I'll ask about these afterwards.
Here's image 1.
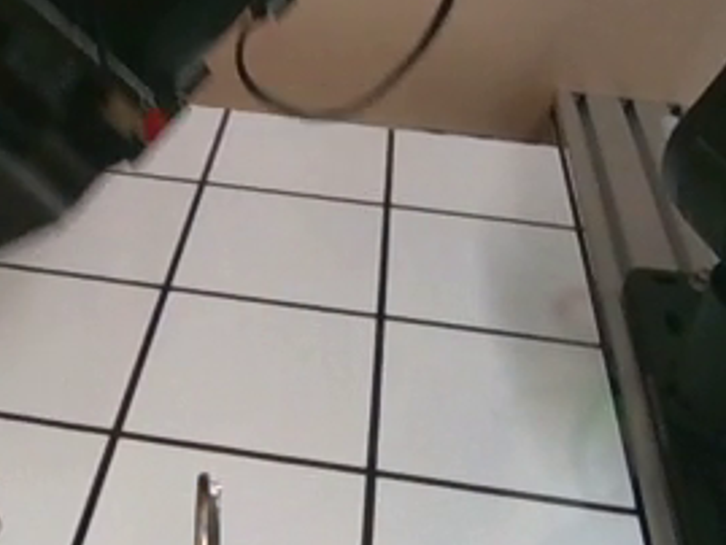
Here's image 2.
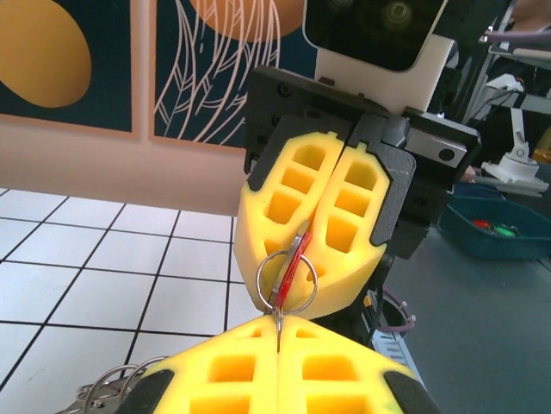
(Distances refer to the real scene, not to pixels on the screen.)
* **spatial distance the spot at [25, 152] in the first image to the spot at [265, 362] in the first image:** 215 mm
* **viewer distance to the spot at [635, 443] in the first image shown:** 448 mm
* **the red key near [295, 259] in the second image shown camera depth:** 100 mm
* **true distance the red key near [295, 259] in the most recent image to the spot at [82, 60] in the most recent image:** 659 mm
